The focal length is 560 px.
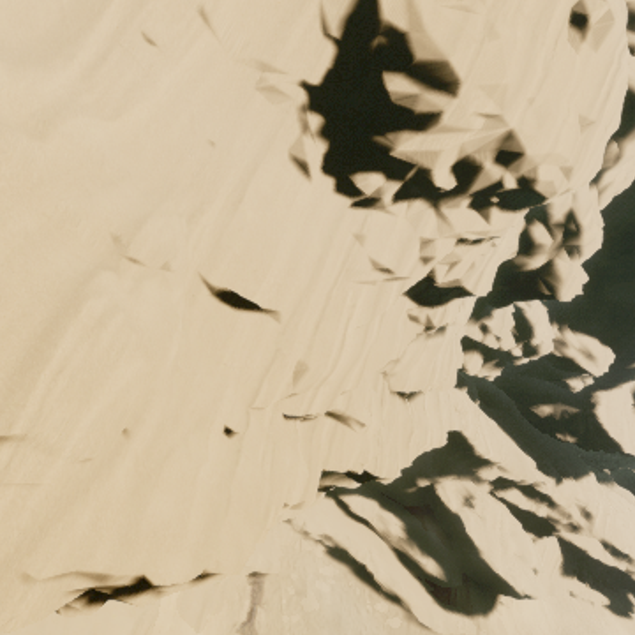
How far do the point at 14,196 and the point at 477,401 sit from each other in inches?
1641

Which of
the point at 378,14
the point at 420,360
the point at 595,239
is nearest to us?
the point at 378,14

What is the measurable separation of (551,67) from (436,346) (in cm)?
1109

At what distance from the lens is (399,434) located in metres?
21.2

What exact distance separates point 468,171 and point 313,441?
8.34 metres

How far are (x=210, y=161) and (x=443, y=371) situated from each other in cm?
1601

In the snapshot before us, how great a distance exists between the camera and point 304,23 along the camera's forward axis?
12.8m

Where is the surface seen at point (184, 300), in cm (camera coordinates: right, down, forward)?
(-245, -29, 1096)

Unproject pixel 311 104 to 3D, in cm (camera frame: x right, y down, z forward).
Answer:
(-8, -494, 1355)

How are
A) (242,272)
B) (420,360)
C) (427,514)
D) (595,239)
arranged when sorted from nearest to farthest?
(242,272) < (420,360) < (595,239) < (427,514)

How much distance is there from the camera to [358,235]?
14722 millimetres

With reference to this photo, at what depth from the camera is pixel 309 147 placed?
537 inches

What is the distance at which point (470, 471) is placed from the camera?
40762 millimetres

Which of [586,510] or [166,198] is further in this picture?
[586,510]

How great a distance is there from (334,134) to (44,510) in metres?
10.3

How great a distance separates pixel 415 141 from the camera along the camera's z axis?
45.3 feet

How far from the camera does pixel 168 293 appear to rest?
9651mm

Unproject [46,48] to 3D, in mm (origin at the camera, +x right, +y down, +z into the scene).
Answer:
(-3648, -3656, 8345)

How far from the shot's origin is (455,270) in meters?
17.2

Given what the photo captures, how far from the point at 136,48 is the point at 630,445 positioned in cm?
4953

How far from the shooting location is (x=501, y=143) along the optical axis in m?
14.9

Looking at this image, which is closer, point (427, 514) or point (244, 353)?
point (244, 353)

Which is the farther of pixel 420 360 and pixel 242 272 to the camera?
pixel 420 360
